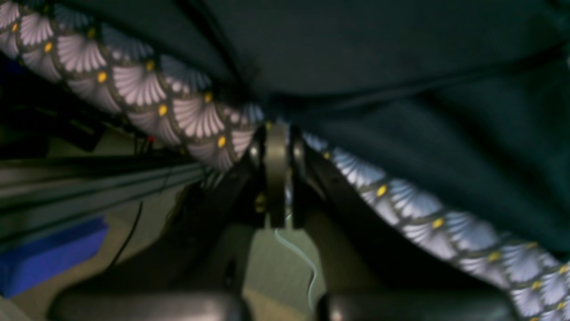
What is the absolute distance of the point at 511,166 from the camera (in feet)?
0.423

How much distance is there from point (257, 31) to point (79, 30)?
0.345ft

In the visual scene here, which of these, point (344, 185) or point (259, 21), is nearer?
point (344, 185)

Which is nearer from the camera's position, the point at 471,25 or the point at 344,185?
the point at 344,185

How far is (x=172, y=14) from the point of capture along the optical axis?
0.135m

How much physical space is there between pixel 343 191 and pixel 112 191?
339 millimetres

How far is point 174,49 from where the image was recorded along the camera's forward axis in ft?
0.436

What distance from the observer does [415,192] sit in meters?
0.142

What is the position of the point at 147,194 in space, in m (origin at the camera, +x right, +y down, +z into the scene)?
(-0.227, 0.055, 0.400)

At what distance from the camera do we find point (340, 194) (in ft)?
0.243

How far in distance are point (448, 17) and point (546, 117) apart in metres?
0.073

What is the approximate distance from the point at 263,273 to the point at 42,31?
0.878 meters

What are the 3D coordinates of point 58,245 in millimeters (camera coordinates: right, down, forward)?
(-224, 83, 237)

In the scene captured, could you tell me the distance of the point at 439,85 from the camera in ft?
0.431

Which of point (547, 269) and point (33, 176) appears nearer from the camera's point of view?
point (547, 269)

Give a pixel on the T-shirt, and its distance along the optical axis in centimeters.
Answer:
(379, 53), 13.2 centimeters

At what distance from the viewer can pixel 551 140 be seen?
0.125m

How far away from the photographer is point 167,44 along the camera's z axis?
0.133 meters
